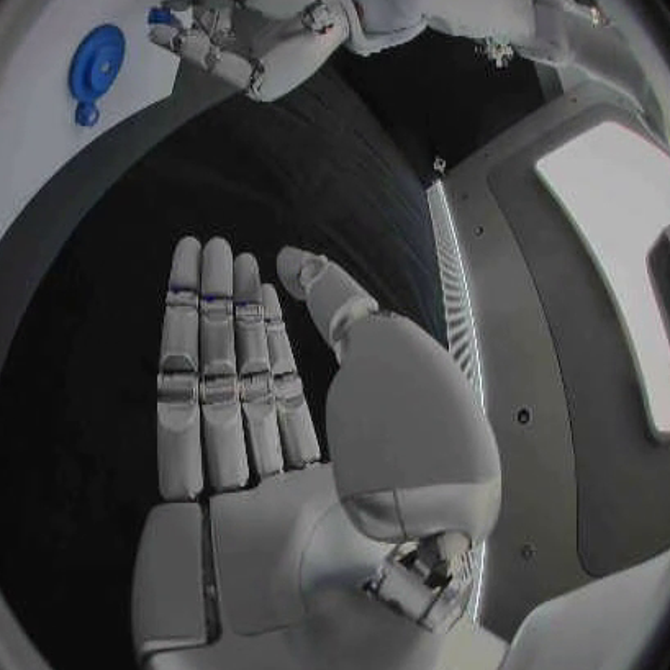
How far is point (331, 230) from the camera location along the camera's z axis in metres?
0.985

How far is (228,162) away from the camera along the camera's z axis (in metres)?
0.662

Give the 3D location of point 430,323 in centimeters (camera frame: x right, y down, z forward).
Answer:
(72.2, -7.0, 157.8)

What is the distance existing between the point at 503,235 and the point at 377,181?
1179 millimetres

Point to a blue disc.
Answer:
[95,66]

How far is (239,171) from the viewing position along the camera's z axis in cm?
69.2

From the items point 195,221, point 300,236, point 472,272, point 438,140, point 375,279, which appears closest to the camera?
point 195,221

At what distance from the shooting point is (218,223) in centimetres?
59.8

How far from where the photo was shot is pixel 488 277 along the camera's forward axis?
62.72 inches

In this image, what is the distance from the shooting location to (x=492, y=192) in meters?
1.730

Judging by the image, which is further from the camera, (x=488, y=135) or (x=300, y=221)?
(x=488, y=135)

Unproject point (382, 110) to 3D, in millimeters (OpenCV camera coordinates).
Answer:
(602, -2173, 2093)

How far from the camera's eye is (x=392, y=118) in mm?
2158

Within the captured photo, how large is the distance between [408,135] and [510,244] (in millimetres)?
1759

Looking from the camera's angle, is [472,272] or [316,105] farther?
[472,272]

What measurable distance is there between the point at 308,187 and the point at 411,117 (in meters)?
2.218

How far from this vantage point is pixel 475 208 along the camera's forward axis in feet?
6.256

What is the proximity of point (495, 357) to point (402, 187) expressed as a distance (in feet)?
5.023
